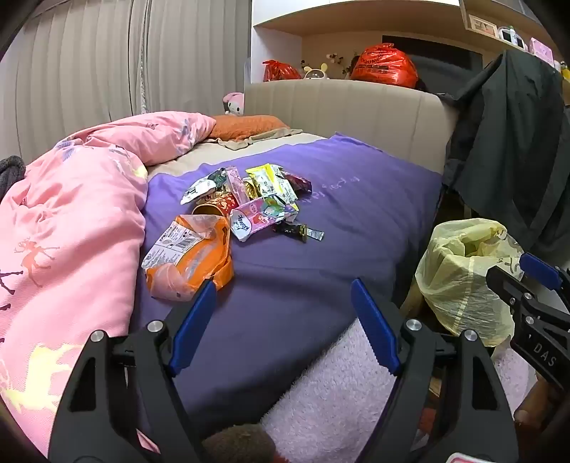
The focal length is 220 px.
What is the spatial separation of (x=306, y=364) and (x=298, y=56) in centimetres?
219.4

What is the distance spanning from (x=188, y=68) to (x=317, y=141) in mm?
1735

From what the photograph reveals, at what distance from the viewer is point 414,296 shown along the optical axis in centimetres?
40.8

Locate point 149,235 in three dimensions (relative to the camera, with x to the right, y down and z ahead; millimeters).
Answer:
(-245, 16, 350)

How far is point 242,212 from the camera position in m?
0.357

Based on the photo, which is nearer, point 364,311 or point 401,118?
point 364,311

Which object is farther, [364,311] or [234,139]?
[234,139]

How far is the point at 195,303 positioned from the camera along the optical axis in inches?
3.39

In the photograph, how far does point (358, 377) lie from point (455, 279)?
205mm

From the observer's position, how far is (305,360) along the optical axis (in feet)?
0.667

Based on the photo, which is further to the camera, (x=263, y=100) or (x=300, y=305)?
(x=263, y=100)

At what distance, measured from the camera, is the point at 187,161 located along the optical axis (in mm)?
754

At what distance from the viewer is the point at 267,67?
136.9cm

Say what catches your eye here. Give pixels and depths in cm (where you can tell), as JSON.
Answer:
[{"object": "purple bed sheet", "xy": [320, 256], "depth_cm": 32.4}, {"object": "crumpled orange plastic snack bag", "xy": [188, 256], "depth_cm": 27.3}, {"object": "dark twisted candy wrapper", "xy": [299, 232], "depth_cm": 35.5}, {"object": "pink printed quilt", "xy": [71, 221]}]

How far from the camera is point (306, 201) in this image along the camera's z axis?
1.541 feet

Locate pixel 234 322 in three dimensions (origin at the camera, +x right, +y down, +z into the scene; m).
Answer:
(-0.055, 0.108, 0.228)

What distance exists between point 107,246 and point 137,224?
0.289ft

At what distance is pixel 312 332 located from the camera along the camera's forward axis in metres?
0.222
